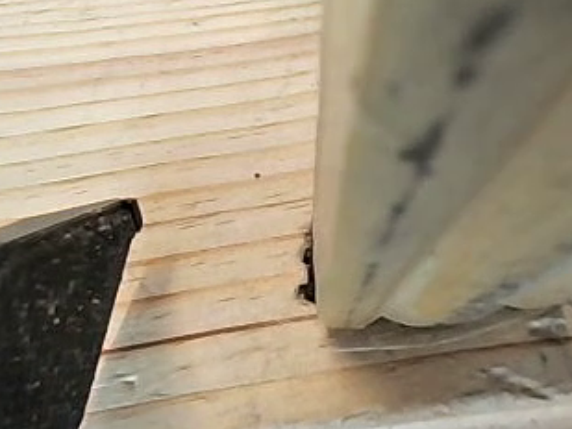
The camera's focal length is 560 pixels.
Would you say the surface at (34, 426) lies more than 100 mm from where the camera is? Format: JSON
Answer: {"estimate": false}
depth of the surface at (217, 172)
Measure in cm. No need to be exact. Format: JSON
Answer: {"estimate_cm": 12}
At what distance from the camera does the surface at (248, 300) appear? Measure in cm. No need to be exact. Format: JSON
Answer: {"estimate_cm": 10}
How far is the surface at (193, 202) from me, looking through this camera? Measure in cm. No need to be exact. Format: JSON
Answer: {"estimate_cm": 11}
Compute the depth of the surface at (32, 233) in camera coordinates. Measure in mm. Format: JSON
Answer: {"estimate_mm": 77}
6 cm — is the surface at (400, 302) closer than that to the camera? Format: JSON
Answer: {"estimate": false}
